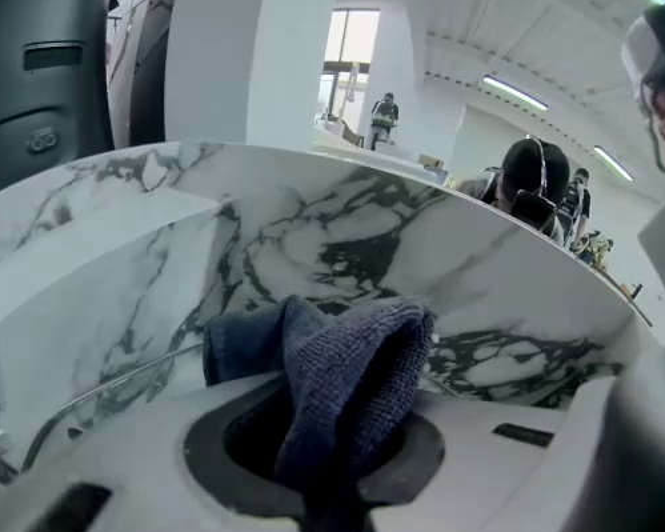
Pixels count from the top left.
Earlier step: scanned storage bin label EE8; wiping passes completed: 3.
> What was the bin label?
The bin label was EE8.
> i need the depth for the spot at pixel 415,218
0.106 metres.
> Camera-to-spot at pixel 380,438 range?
0.062 metres.
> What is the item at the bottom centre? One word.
Cloth
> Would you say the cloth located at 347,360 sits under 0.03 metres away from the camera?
No.
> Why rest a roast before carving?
Resting lets the juices settle so the meat stays moist when it is cut.
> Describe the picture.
A gripper holds a bunched blue-grey cloth near a black-and-white marbled surface, with people in a bright white room behind.
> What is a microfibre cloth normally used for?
It is normally used for wiping and cleaning surfaces.
